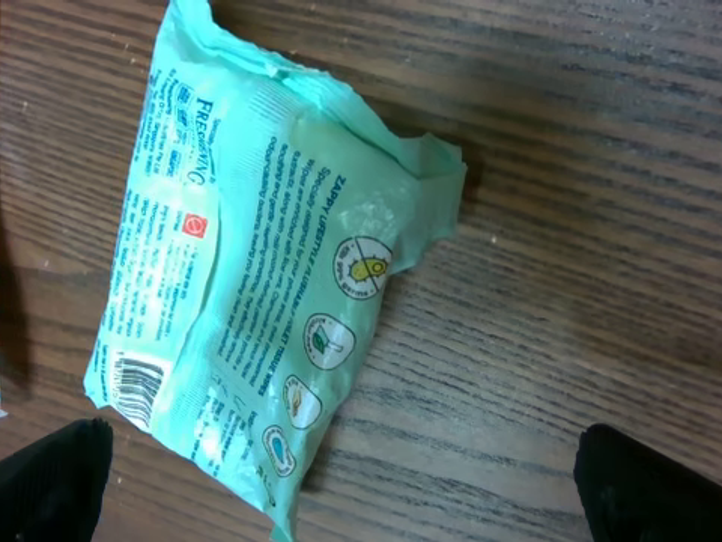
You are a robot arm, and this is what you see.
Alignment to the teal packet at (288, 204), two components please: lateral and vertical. 1.1 centimeters to the left / 4.3 centimeters up
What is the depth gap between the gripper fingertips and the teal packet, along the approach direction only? 2.0 centimeters
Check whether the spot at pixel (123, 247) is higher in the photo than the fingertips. yes
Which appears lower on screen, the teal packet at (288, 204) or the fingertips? the fingertips
